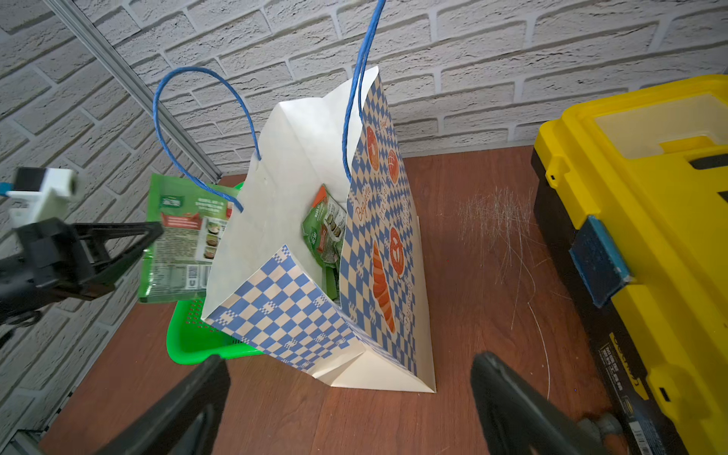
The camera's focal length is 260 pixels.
Operator: Is the bag @ (x=309, y=340) positioned less than 80 mm from the arm's fingertips? (Y/N)
Robot: N
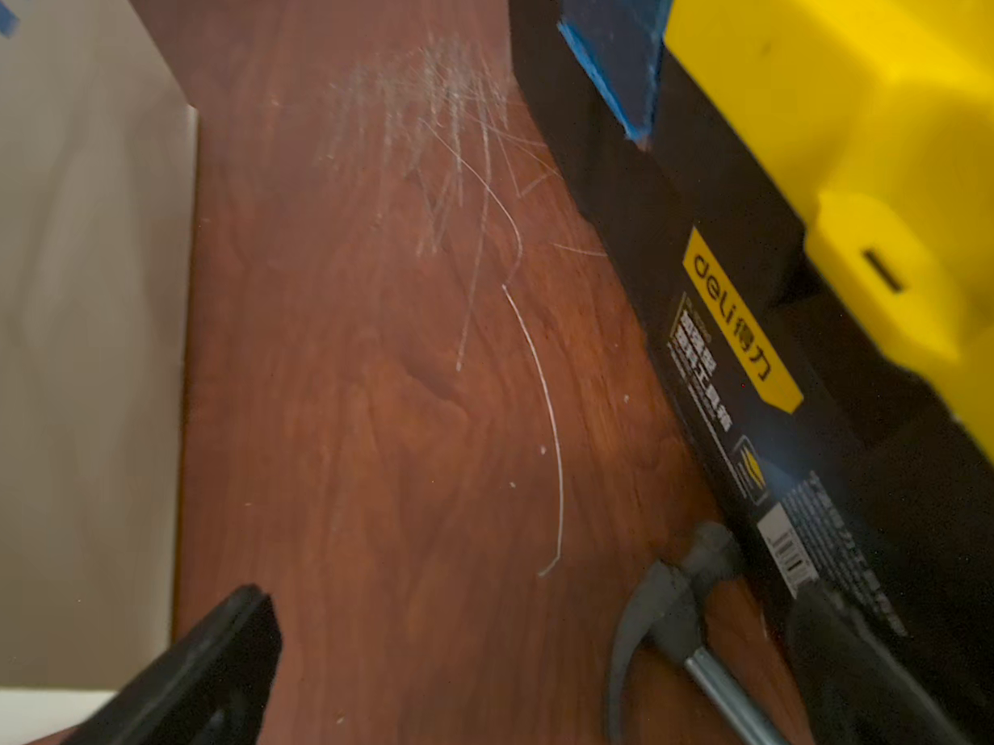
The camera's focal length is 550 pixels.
Operator: Is the yellow-and-black toolbox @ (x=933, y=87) positioned less than 200 mm from the arm's fingertips? (Y/N)
Robot: Y
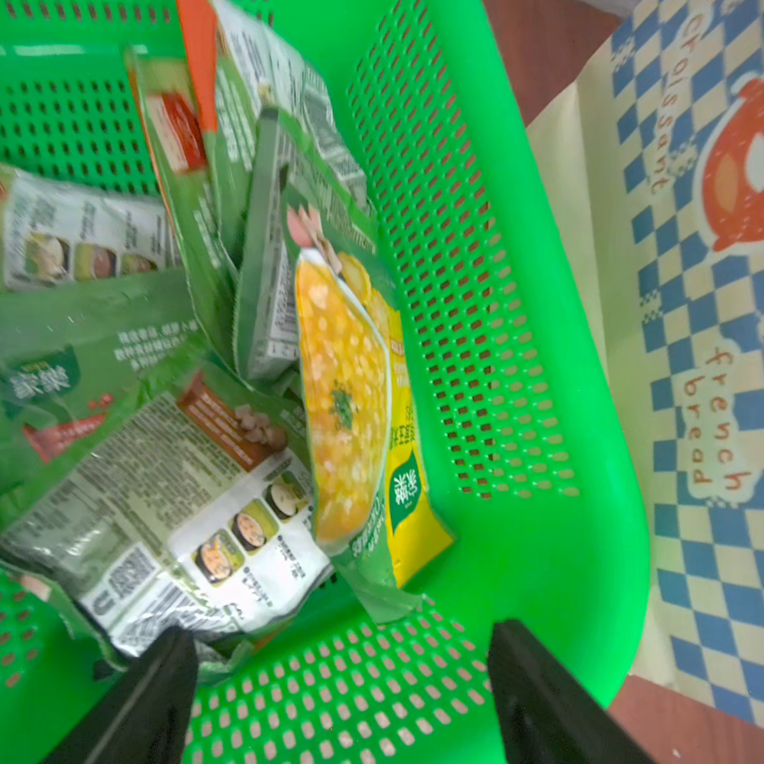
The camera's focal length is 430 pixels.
Operator: Is the barcode @ (x=133, y=571) positioned less than 80 mm from the arm's fingertips? (Y/N)
Robot: N
